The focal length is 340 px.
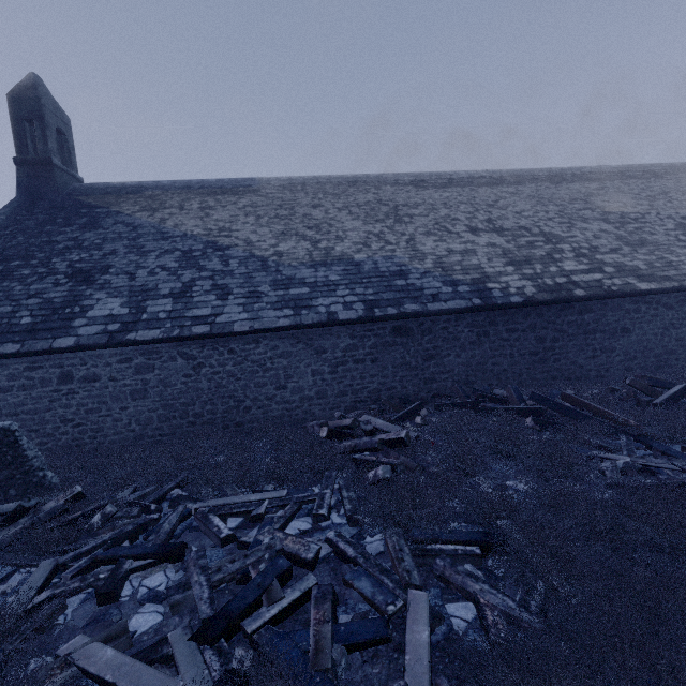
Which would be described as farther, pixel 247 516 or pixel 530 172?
pixel 530 172

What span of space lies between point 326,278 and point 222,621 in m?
8.20

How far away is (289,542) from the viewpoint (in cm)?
430

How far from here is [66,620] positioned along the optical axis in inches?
142

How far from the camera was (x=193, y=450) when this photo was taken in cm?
740

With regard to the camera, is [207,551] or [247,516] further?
[247,516]

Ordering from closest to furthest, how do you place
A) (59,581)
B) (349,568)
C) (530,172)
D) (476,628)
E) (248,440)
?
(476,628), (349,568), (59,581), (248,440), (530,172)

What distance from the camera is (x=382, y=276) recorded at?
1020 cm

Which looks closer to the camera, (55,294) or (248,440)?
(248,440)

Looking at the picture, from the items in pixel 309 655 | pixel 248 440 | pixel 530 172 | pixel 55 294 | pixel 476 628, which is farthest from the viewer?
pixel 530 172

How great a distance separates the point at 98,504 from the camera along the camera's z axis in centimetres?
529

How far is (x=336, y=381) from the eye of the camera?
916 centimetres

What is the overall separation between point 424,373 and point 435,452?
3227 mm

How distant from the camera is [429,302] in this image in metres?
9.43

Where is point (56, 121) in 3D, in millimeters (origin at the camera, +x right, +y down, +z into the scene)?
(-11070, -8545, 13242)

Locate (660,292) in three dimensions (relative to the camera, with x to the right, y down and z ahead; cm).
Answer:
(950, -152, 1026)

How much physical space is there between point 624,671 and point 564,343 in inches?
363

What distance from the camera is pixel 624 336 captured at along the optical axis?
10.4 metres

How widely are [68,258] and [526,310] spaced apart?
1359 centimetres

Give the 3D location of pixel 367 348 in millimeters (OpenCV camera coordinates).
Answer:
(648, 158, 9219)

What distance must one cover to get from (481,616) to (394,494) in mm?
1903

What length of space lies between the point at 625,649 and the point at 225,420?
811 centimetres

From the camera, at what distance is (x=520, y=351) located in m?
9.90
